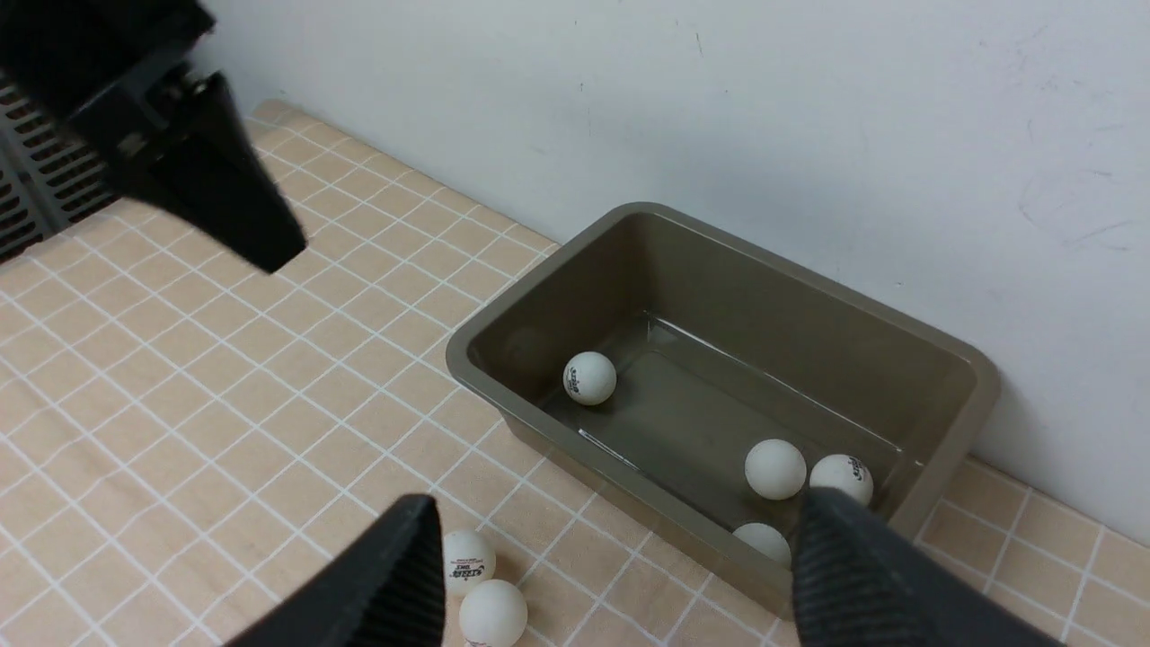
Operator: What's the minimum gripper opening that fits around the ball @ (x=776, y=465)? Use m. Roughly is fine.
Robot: 0.04 m
